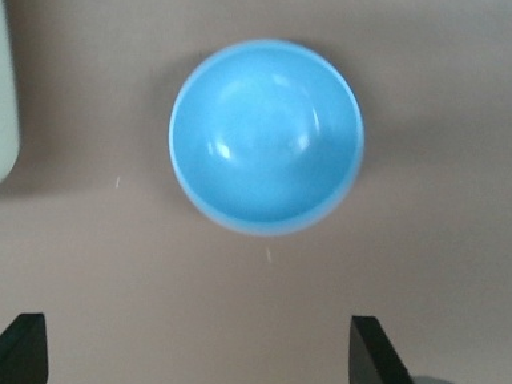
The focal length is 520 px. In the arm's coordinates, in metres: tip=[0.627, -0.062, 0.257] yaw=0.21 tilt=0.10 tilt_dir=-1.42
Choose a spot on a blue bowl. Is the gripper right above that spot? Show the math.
Blue bowl: at (266, 122)
Going straight down, the gripper lands at: (218, 175)
Offset right in the picture ≈ 0.037 m
Offset up in the picture ≈ 0.039 m
Picture right, in the arm's axes = (cos(yaw), sin(yaw)) = (cos(0.21), sin(0.21)) = (0.978, 0.208)
Picture up, in the arm's axes = (-sin(yaw), cos(yaw)) = (-0.208, 0.978)
Move = offset right · picture right + offset up · picture up = 0.037 · (0.978, 0.208) + 0.039 · (-0.208, 0.978) = (0.028, 0.046) m
New position = tip + move = (0.627, -0.062) + (0.028, 0.046) = (0.655, -0.016) m
Distance to move = √(0.028² + 0.046²) = 0.054 m
Lined up (within 0.02 m)? 0.054 ≥ 0.02, so no
